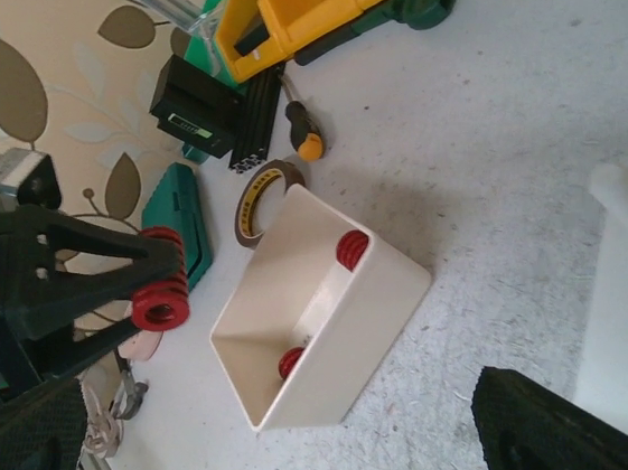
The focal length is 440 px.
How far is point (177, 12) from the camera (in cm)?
74.6
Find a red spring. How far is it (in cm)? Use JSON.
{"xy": [353, 244], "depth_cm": 31.2}
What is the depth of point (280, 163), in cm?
46.2
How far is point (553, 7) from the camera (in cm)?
28.1
